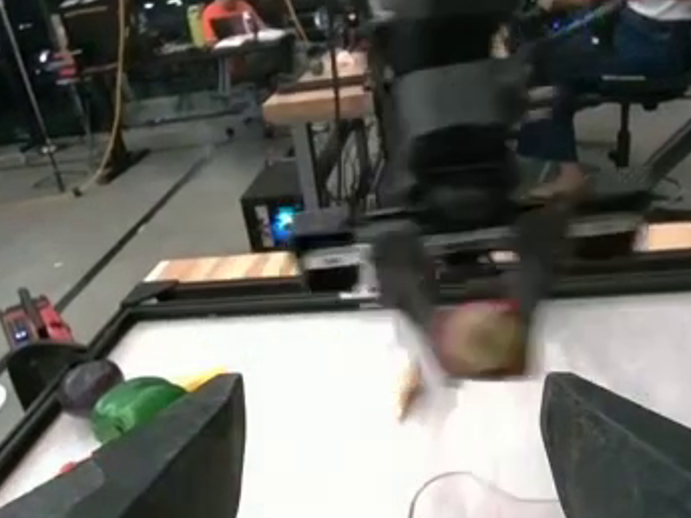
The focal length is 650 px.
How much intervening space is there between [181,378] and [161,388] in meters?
0.129

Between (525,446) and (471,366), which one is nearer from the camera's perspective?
(471,366)

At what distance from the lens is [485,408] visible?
0.590 meters

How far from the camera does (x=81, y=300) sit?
294.7 cm

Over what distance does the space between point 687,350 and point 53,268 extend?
3297 millimetres

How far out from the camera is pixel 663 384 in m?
0.584

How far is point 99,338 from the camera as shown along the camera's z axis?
775 millimetres

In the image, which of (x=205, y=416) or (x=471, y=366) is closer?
(x=205, y=416)

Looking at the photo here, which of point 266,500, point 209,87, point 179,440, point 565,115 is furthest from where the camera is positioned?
point 209,87

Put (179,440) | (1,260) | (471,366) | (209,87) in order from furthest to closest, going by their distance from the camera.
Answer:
(209,87), (1,260), (471,366), (179,440)

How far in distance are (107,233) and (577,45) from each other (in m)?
2.611

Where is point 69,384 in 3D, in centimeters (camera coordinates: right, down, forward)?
(-28.1, 12.7, 64.7)

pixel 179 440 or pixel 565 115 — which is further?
pixel 565 115

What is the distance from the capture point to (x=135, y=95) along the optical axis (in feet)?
16.292

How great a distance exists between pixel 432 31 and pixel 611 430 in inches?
10.57

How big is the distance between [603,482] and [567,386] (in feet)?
0.055

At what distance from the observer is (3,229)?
13.234ft

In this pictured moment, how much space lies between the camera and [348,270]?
358 mm

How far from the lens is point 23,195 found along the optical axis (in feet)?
15.290

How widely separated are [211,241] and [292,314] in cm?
261.9

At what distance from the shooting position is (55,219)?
404.3 cm

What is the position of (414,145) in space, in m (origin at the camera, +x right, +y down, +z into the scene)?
(0.031, -0.051, 0.300)

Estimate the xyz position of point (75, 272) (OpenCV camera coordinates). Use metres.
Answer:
(-1.367, 0.066, 3.254)
